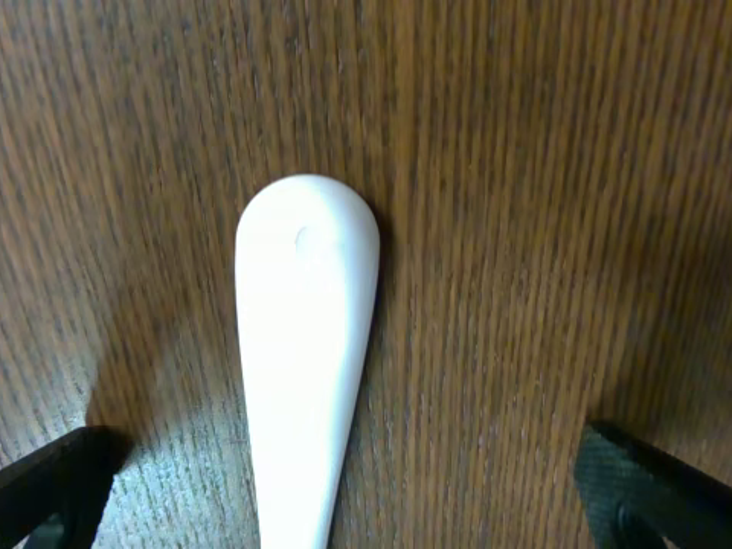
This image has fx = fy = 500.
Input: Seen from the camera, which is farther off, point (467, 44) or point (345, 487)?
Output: The farther one is point (345, 487).
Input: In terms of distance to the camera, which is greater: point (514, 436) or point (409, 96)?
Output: That's point (514, 436).
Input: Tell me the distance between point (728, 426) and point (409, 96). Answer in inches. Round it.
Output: Straight line: 3 inches.
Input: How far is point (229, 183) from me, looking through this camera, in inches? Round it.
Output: The camera is 3 inches from point (229, 183).
